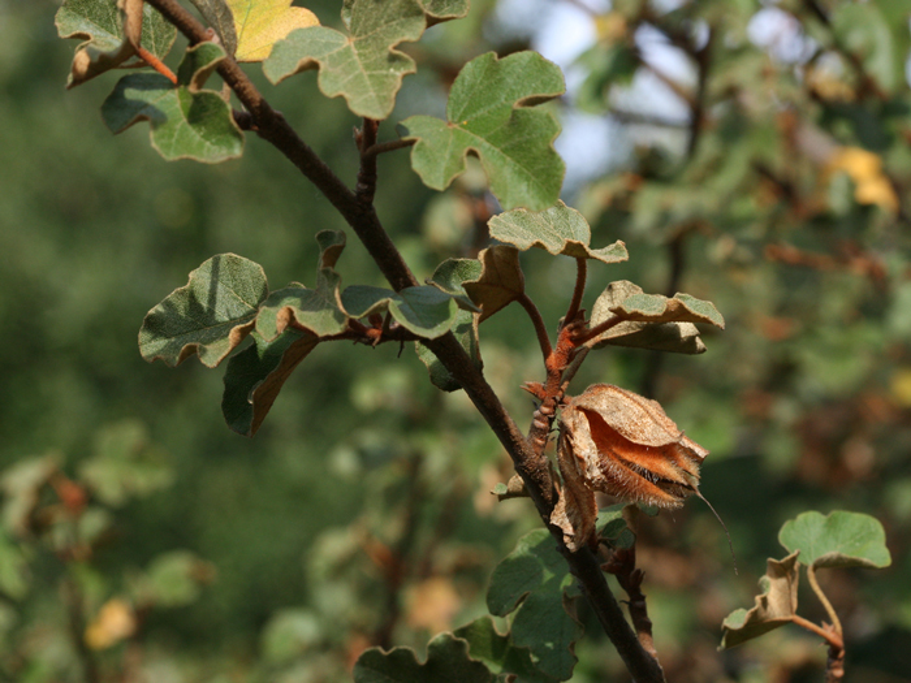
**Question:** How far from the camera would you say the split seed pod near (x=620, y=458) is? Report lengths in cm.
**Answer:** Approximately 23.3 cm.

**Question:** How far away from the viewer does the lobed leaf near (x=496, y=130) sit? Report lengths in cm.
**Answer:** Approximately 21.1 cm.

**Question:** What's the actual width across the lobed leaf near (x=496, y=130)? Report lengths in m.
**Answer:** Approximately 0.032 m.

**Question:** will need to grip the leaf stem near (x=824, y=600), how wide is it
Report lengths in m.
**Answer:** Approximately 0.002 m.

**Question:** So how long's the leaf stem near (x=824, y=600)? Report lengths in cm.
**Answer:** Approximately 1.9 cm.

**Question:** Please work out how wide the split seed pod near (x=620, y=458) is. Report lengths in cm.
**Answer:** Approximately 2.6 cm.

